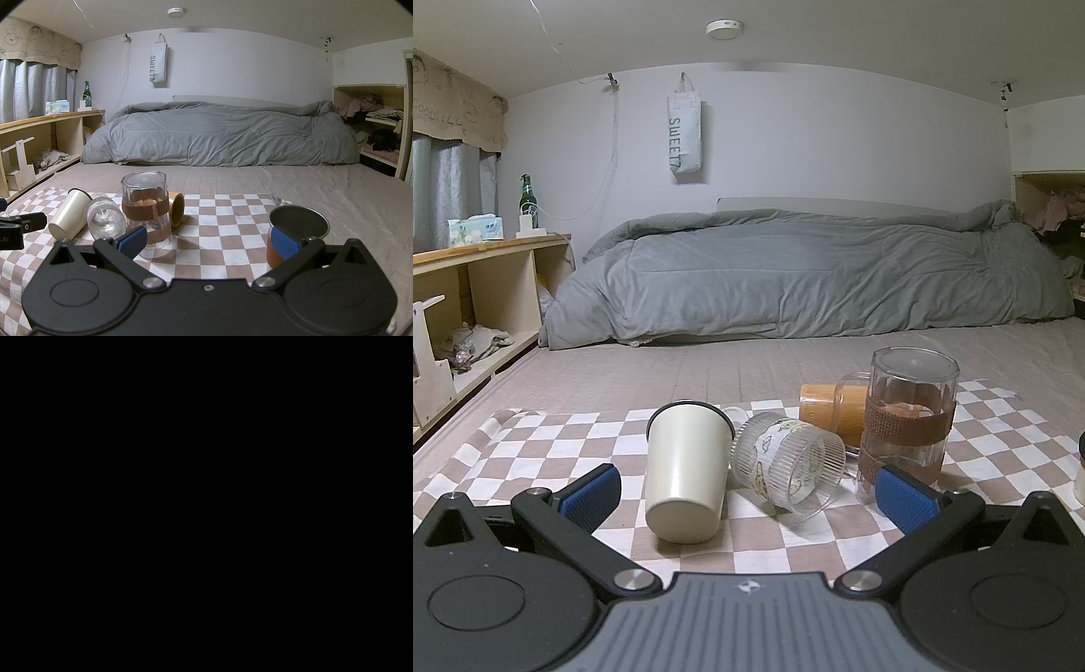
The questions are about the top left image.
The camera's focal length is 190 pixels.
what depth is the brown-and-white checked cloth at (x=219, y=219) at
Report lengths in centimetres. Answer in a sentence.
The camera sees the brown-and-white checked cloth at (x=219, y=219) at a depth of 41.2 cm.
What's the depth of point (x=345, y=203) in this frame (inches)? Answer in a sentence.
The camera sees point (x=345, y=203) at a depth of 24.4 in.
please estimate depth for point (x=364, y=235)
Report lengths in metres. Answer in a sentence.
Seen from the camera, point (x=364, y=235) lies at a depth of 0.426 m.
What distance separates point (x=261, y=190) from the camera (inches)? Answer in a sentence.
The camera sees point (x=261, y=190) at a depth of 30.2 in.
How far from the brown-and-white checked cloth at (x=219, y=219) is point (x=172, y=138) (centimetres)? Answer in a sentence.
A straight line from point (x=172, y=138) to the brown-and-white checked cloth at (x=219, y=219) would be 76.3 cm long.
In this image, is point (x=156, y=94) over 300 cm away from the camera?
No
